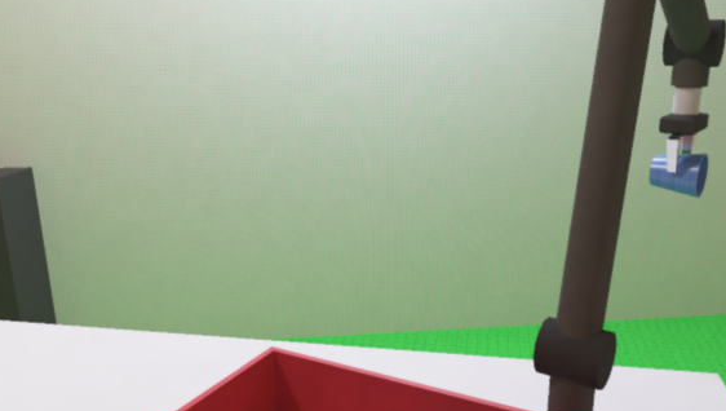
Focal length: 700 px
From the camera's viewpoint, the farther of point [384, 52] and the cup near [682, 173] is point [384, 52].
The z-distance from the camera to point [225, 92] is 262 centimetres.
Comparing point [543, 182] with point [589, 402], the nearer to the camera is point [589, 402].
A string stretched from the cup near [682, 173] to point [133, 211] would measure 208 centimetres.
